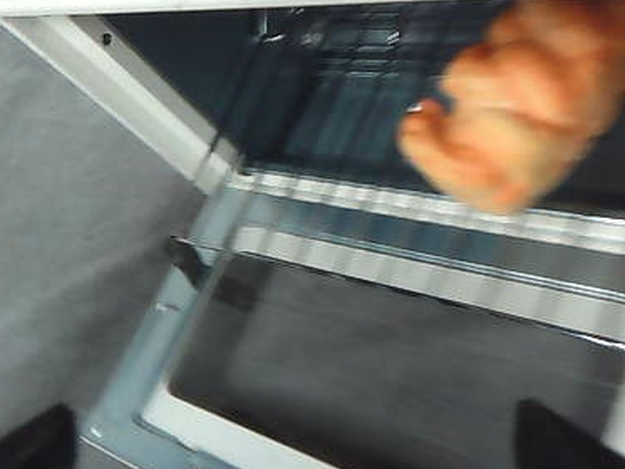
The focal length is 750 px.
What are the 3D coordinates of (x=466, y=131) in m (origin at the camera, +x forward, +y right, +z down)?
(0.267, 0.054, -0.036)

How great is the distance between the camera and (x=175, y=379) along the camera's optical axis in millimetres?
446

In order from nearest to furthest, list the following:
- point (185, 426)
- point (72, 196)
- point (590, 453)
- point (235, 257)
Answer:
point (590, 453) < point (185, 426) < point (235, 257) < point (72, 196)

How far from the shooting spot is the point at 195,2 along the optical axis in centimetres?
25.0

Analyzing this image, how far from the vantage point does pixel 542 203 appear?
0.328 m

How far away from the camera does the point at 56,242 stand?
570 millimetres

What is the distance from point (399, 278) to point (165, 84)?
15.8cm

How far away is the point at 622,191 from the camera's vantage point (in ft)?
1.104

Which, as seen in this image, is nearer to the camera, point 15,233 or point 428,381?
point 428,381

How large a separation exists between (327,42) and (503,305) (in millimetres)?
210

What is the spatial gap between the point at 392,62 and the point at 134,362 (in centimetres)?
24.3

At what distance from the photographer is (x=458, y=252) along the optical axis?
388 millimetres

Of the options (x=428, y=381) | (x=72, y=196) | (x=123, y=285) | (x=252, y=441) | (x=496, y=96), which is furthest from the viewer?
(x=72, y=196)

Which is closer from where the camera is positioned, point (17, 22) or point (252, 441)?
point (17, 22)

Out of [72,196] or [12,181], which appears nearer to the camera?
[72,196]

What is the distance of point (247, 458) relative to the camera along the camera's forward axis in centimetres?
39.6

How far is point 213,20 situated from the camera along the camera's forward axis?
0.411 m

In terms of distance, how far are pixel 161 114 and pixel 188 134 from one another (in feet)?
0.068

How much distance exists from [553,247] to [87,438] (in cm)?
29.8

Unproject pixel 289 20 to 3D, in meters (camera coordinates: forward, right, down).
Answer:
(0.457, -0.014, -0.129)

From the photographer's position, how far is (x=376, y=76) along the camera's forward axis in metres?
0.458

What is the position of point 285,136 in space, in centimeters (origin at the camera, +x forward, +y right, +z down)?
(45.7, -1.6, -5.9)

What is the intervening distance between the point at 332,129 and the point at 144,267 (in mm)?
161
